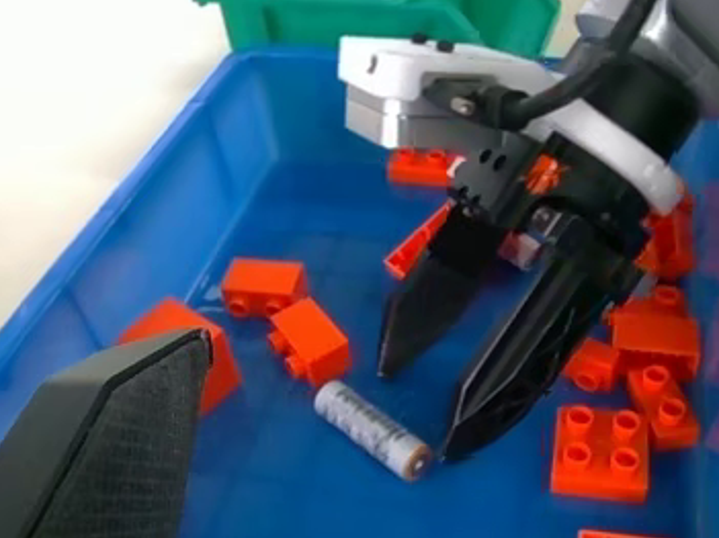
If the silver battery near (361, 420) and the orange brick near (603, 444) were packed into a tray keeping their left-to-right order from the photo, which end would the orange brick near (603, 444) go in, right or left?
Options: left | right
right
Were the orange brick near (603, 444) swapped with the silver battery near (361, 420), would the orange brick near (603, 444) move toward the right side of the frame?
Options: no | yes
no
